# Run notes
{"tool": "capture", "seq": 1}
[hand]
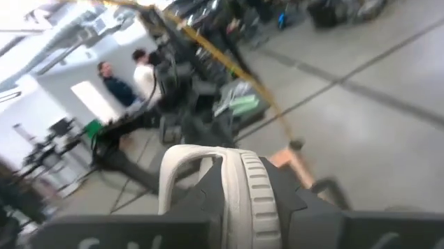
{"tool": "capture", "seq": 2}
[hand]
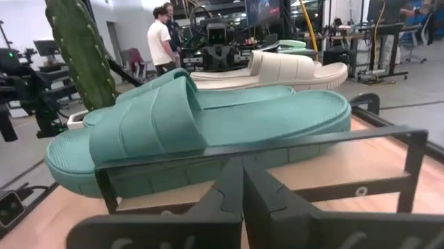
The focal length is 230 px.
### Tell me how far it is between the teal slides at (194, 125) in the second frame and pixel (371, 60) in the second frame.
roughly 18.2 feet

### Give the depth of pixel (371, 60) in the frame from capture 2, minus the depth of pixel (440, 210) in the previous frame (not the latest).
11.1 feet

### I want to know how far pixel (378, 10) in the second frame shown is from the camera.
roughly 14.0 feet

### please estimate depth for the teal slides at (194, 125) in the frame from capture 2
roughly 0.5 feet

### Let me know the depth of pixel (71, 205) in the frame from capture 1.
roughly 14.5 feet

